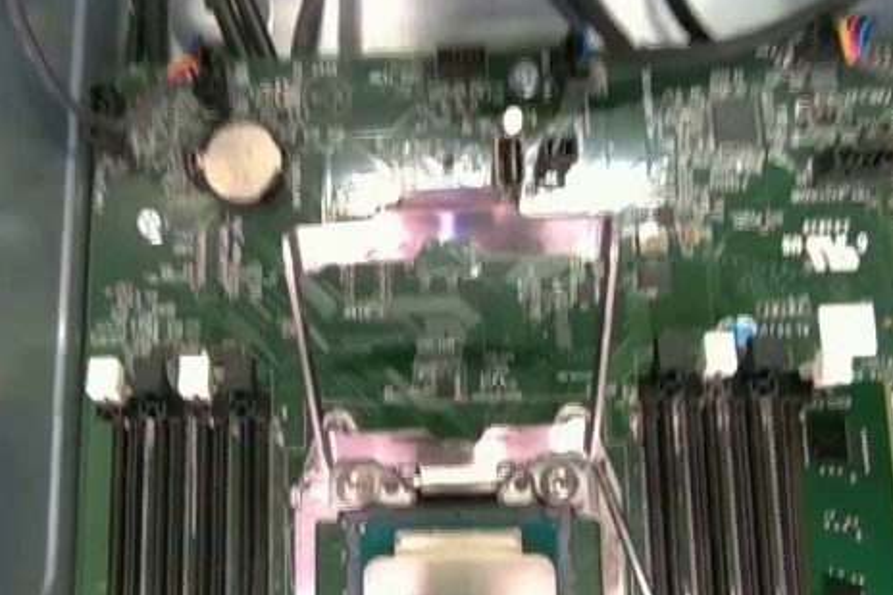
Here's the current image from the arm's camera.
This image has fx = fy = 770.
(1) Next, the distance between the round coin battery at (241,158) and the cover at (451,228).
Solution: 5.4 cm
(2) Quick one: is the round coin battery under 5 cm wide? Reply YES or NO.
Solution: YES
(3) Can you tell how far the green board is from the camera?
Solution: Depth: 18.8 cm.
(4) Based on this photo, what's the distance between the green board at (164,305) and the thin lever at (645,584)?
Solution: They're about 13.1 cm apart.
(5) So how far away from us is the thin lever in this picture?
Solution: It's roughly 17.2 cm from the lens.
